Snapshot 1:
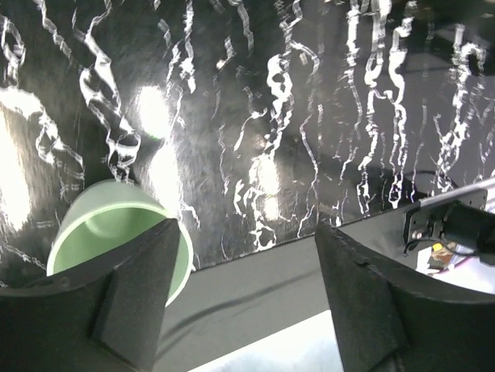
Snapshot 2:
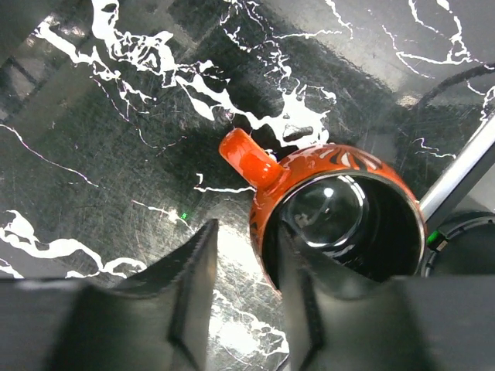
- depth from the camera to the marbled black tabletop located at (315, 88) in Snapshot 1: 0.34 m.
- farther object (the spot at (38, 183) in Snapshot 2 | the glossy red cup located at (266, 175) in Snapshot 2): The spot at (38, 183) in Snapshot 2.
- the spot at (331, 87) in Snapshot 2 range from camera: 0.17 m.
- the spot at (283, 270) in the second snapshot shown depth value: 0.10 m.
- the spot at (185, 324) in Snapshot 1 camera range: 0.33 m.
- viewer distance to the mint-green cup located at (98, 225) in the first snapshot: 0.27 m.
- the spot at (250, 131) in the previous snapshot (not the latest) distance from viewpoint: 0.31 m.
